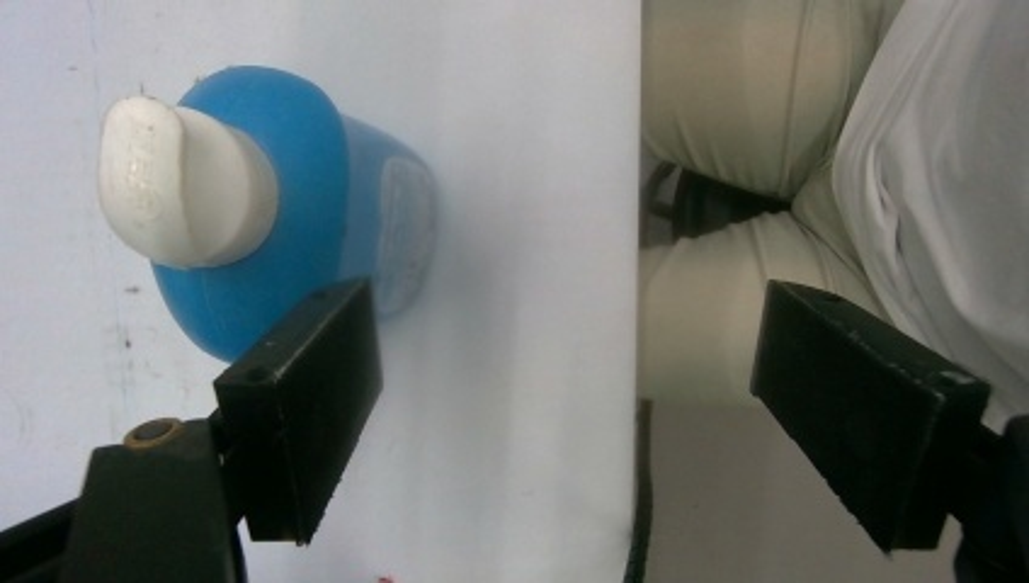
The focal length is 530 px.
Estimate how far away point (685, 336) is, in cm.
41.6
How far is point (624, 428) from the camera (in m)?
0.304
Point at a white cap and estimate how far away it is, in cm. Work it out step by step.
Position in the image: (188, 176)
Opposite edges: (165, 262), (204, 114)
Size in pixels = √((204 - 165)² + (262 - 114)²) = 153 px
Actual size ≈ 3.2 cm
Depth = focal length × actual size / size in pixels = 530 × 3.2 / 153 = 11.1 cm
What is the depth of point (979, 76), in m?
0.305
